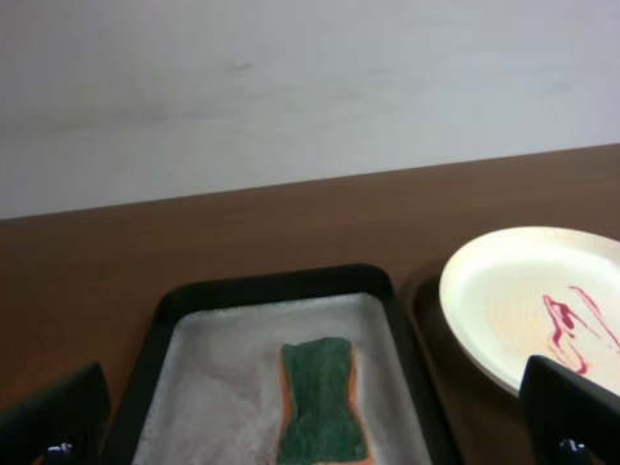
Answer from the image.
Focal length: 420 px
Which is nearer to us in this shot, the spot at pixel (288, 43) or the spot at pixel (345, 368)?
spot at pixel (345, 368)
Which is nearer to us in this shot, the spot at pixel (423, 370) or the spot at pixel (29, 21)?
spot at pixel (423, 370)
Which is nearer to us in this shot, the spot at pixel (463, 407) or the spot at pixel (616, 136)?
spot at pixel (463, 407)
